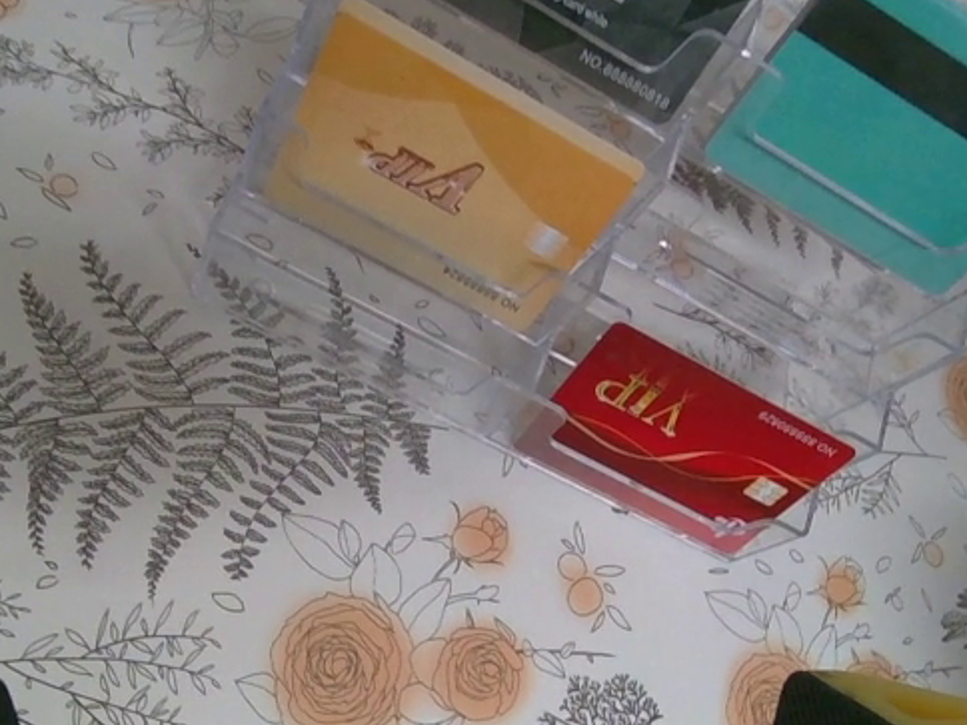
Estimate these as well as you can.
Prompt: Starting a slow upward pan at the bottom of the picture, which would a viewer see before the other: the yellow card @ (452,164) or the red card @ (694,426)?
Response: the red card

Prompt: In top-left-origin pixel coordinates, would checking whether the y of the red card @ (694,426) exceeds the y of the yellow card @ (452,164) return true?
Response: yes

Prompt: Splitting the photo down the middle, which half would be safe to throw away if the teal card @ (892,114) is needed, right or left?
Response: left

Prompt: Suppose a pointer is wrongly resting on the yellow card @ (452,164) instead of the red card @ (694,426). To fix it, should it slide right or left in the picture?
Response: right

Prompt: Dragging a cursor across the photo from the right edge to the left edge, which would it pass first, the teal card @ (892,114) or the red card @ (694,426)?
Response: the teal card

